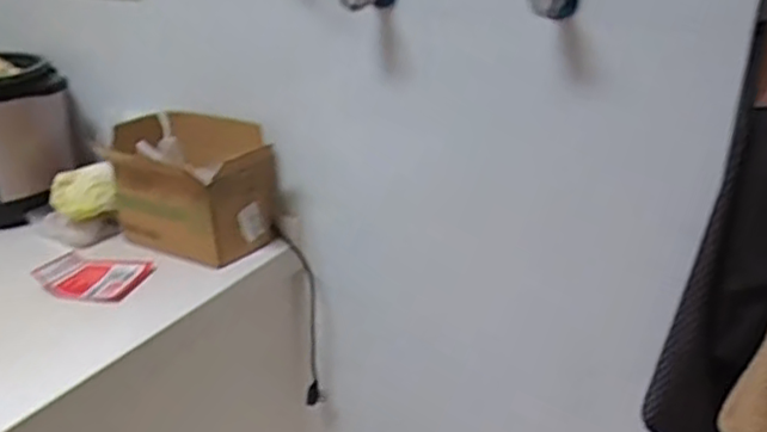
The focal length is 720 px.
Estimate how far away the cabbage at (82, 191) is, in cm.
116.2
